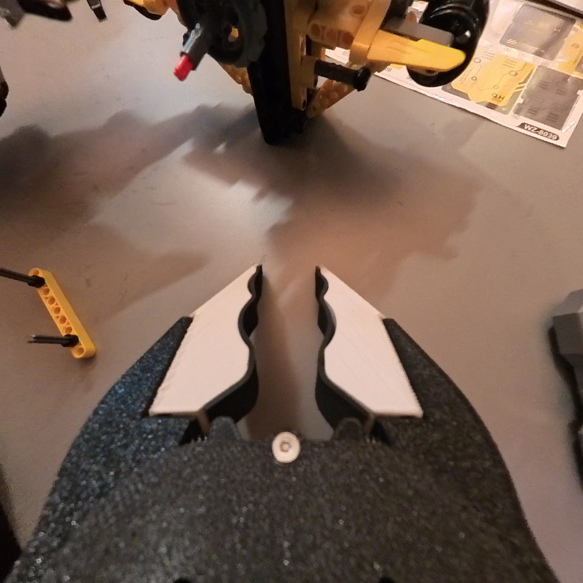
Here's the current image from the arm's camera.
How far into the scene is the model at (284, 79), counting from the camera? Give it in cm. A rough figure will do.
The model at (284, 79) sits about 14 centimetres away.
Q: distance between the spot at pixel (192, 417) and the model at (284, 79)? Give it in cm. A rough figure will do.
Looks like 18 centimetres.
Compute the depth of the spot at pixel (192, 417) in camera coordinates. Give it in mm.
That's 61 millimetres.
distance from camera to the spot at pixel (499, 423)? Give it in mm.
Estimated at 129 millimetres.
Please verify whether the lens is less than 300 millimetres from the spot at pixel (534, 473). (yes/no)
yes
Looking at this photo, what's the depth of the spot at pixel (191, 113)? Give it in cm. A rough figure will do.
The spot at pixel (191, 113) sits about 20 centimetres away.
